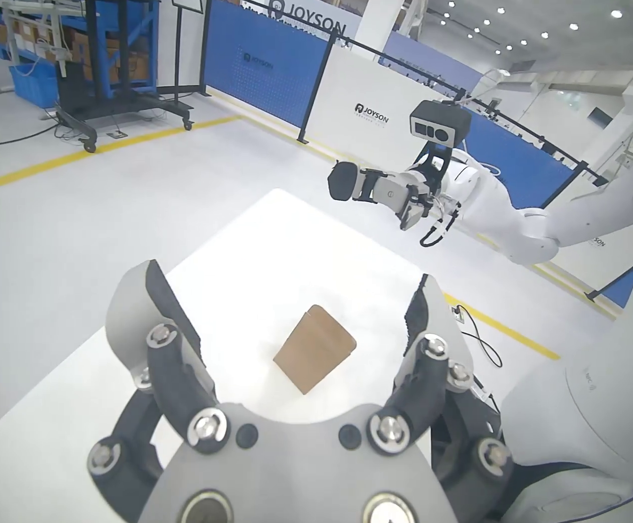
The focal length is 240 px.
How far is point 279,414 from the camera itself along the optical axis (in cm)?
36.1

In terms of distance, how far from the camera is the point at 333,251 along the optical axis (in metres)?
0.719

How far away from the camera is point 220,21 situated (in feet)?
8.450

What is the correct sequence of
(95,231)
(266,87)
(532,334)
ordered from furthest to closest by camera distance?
1. (266,87)
2. (532,334)
3. (95,231)

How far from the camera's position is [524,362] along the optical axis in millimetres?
1680

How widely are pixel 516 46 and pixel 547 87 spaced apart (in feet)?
3.300

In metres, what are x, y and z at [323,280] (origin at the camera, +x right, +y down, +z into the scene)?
(0.018, 0.049, 0.619)

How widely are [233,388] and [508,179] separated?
3417 millimetres

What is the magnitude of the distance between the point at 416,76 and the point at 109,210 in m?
3.315

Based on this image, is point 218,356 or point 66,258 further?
point 66,258

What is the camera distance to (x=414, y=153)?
111.67 inches

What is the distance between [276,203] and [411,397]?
0.764 m

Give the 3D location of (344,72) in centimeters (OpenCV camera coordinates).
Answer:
(29.9, -202.8, 256.3)

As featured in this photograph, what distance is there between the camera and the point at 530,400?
0.456 metres

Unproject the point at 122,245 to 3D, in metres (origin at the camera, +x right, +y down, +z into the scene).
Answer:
(-0.978, -0.080, 1.133)

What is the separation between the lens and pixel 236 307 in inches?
18.23

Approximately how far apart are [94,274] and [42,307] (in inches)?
8.90

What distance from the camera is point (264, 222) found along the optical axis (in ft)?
2.239

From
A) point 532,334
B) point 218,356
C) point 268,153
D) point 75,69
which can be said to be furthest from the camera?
point 268,153

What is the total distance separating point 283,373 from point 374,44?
465.6 centimetres

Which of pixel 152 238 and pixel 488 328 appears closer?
pixel 152 238

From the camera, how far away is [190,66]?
9.110 feet

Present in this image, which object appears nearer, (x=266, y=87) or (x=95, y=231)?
(x=95, y=231)
